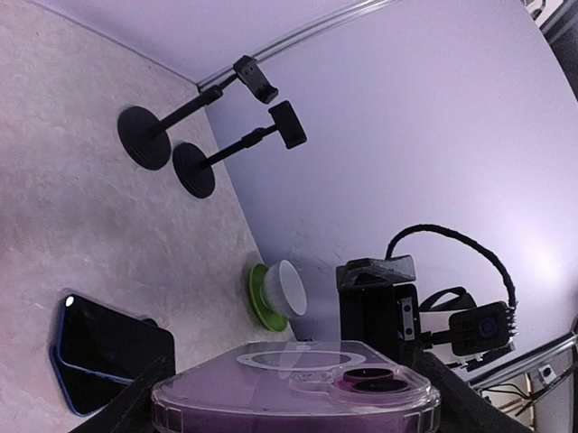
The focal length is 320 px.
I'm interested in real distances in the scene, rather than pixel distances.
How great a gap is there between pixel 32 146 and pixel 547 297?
1043 millimetres

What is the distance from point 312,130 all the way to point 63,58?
0.569m

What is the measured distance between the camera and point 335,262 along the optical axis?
2.492 ft

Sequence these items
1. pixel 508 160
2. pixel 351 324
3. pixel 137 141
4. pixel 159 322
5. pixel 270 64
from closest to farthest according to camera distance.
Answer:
pixel 351 324
pixel 159 322
pixel 137 141
pixel 508 160
pixel 270 64

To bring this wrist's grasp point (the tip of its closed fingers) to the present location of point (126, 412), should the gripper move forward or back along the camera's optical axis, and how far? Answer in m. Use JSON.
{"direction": "back", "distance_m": 0.032}

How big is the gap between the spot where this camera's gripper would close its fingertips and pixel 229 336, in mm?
422

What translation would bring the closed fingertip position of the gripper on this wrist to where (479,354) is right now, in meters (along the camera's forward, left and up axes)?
(0.107, -0.145, -0.056)

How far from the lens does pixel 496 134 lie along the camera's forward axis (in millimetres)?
641

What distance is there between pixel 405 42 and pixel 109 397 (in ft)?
2.914

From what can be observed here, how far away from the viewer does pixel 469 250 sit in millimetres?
669

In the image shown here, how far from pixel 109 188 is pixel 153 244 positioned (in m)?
0.098

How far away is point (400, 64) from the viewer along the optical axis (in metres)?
0.693

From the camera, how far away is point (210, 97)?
1.387ft

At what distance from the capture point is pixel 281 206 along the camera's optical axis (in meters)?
0.789

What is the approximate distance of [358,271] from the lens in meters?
0.218

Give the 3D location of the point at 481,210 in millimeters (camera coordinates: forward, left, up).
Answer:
(661, -452, 15)

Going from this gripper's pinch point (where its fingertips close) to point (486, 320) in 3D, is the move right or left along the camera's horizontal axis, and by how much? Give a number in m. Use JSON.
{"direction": "right", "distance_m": 0.144}

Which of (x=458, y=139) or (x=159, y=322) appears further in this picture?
(x=458, y=139)

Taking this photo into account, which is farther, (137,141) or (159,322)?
(137,141)

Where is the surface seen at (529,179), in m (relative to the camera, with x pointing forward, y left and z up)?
(0.622, -0.583, 0.090)

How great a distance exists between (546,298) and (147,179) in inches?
36.58

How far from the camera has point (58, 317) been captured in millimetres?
230

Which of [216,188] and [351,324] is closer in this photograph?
[351,324]

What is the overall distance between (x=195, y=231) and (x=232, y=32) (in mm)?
467

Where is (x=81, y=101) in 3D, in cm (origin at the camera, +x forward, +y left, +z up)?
(35.2, 28.4, 15.8)

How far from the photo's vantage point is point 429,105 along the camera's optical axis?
2.236 ft

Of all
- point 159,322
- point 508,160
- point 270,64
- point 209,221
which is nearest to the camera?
point 159,322
